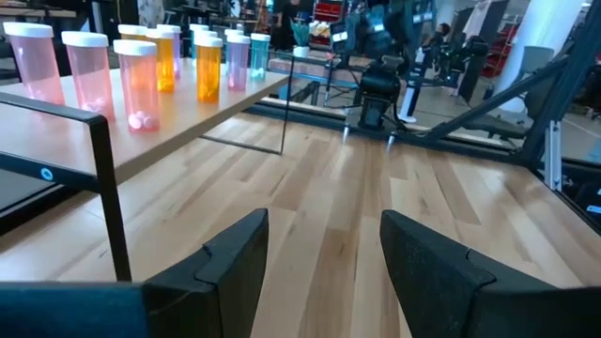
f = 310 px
The lateral offset of the pink bottle seen at (86, 43) from the gripper fingertips is 15.5 cm left.
Measured from the fingertips, the cap seen at (128, 47) is 18.6 cm away.
The fingertips would draw level with the pink bottle seen at (86, 43) after a forward move of 12.1 cm.
